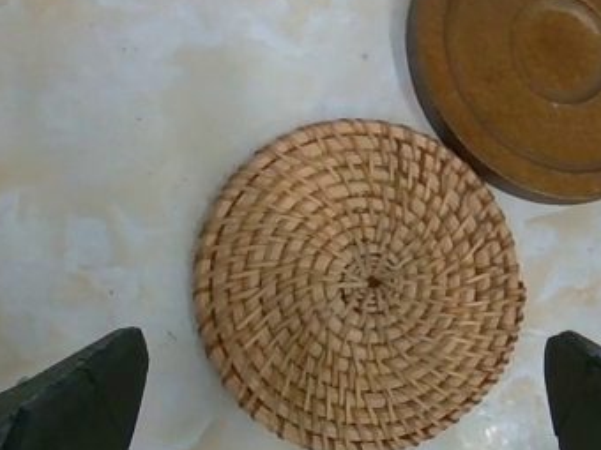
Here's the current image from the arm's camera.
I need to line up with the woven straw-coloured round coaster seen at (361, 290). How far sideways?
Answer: Right 0.5 centimeters
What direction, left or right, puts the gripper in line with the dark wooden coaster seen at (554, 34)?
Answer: Right
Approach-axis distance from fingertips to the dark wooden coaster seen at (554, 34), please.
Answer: ~13.4 centimeters
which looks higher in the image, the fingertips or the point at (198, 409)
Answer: The fingertips
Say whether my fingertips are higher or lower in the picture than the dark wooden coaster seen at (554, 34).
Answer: Lower
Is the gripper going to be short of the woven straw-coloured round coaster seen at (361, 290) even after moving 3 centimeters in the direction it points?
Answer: Yep
